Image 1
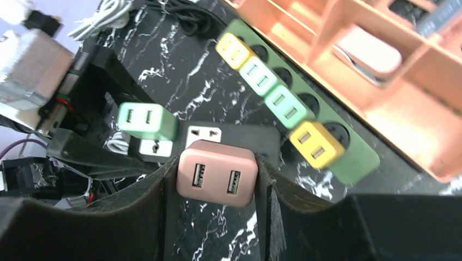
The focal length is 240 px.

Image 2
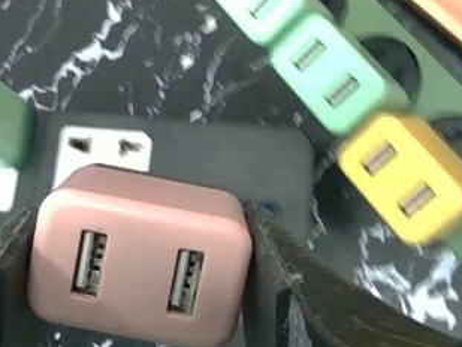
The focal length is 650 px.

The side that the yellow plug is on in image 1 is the right.
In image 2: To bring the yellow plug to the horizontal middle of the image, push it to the left.
